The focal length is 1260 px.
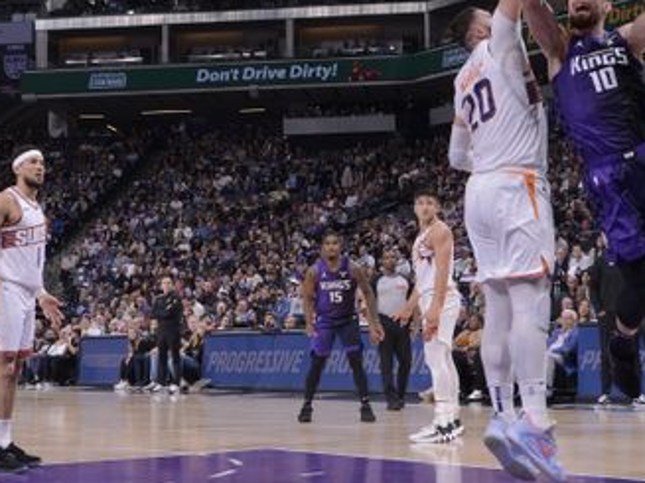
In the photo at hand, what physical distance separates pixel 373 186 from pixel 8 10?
51.6 ft

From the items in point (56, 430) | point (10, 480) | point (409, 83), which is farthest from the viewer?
point (409, 83)

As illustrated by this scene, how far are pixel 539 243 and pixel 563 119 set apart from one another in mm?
725

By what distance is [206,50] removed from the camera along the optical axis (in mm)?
44486

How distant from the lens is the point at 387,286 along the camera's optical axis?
16741 millimetres

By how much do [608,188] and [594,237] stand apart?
14.8 m

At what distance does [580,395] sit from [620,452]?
730cm

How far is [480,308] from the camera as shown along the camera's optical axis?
695 inches

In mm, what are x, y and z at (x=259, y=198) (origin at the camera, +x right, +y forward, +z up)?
(-1819, 36138, 1259)

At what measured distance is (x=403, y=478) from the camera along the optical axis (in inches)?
313

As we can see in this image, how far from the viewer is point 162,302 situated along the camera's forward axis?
21658 mm

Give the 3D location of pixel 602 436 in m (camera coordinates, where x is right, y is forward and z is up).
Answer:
(2.46, 11.11, -1.71)

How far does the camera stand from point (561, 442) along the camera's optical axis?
10546mm

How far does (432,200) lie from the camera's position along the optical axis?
11.0 meters

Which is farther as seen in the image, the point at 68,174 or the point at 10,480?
the point at 68,174

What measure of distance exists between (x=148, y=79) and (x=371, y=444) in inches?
1228

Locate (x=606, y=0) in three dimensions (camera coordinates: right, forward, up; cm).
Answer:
(142, 624, 121)

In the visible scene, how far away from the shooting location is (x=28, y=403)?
1926 centimetres

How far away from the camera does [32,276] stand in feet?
30.5

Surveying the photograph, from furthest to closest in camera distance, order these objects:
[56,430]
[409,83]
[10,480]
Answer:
1. [409,83]
2. [56,430]
3. [10,480]

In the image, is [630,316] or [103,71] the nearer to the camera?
[630,316]

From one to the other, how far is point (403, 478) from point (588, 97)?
292 centimetres

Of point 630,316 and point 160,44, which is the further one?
point 160,44
